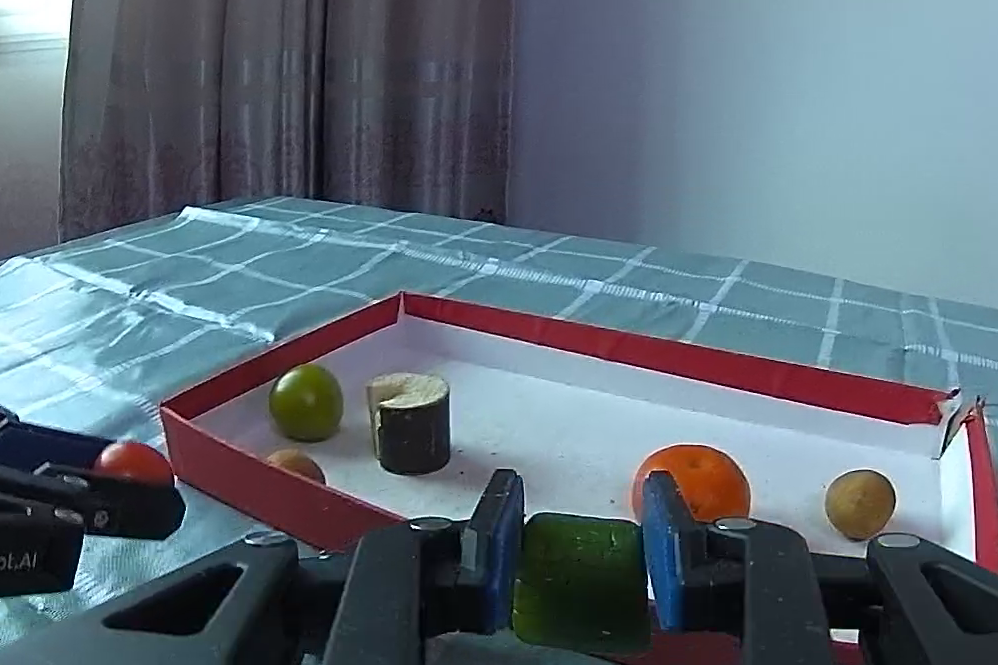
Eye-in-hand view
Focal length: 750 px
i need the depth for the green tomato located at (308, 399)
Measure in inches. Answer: approx. 13 in
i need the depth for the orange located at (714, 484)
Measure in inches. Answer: approx. 10 in
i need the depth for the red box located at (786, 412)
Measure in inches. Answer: approx. 14 in
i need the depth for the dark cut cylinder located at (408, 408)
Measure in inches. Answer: approx. 12 in
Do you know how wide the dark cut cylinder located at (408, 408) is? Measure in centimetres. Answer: approx. 3 cm
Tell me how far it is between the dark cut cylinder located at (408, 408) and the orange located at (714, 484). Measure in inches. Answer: approx. 5 in
